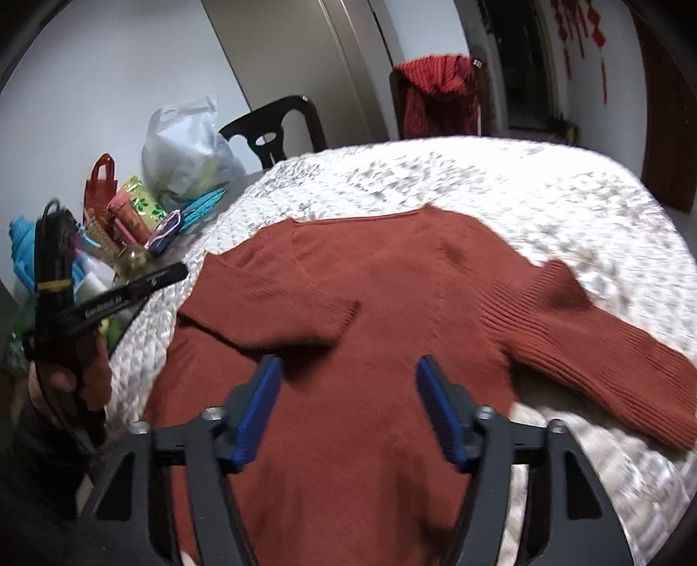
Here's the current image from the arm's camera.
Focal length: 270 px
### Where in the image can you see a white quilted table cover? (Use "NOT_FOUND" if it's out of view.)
(545, 192)

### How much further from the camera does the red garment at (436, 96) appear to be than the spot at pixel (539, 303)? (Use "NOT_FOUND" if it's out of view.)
0.535 m

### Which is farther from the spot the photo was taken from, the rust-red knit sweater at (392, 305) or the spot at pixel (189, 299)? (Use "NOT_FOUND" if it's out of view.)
the spot at pixel (189, 299)

